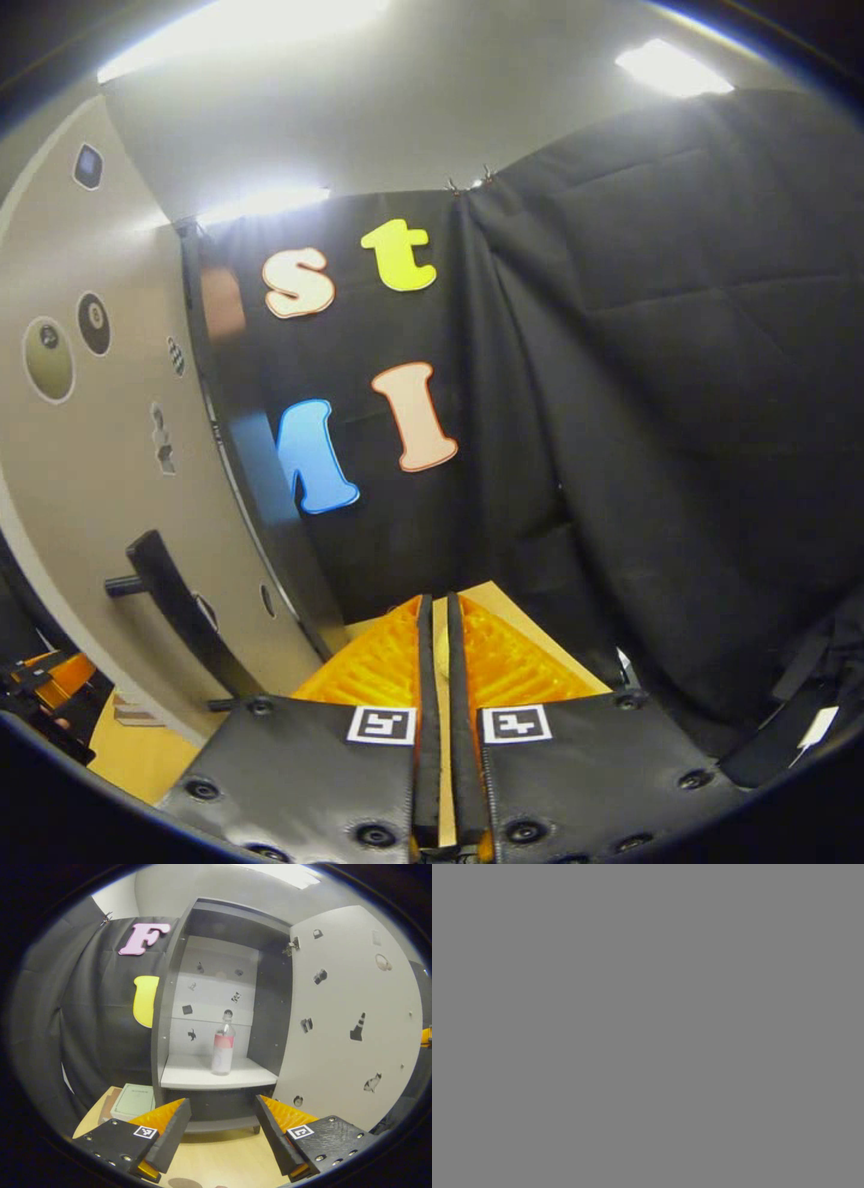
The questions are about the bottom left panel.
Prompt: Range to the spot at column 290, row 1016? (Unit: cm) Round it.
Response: Approximately 40 centimeters.

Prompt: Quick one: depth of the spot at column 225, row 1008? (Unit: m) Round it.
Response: Approximately 0.63 meters.

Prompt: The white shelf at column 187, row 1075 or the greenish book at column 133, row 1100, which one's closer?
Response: The white shelf.

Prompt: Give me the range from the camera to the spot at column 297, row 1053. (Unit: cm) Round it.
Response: Approximately 34 centimeters.

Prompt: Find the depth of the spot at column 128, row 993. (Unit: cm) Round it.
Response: Approximately 66 centimeters.

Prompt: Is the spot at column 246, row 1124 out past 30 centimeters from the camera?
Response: Yes.

